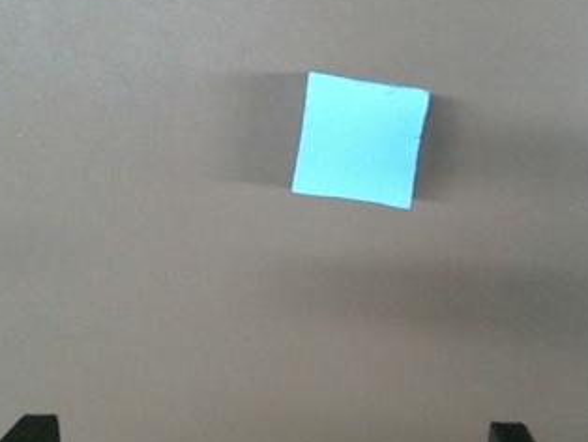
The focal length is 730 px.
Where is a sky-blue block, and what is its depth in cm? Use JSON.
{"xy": [362, 126], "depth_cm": 35.0}
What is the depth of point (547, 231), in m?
0.42
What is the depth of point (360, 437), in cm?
43.5
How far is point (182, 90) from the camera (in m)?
0.41
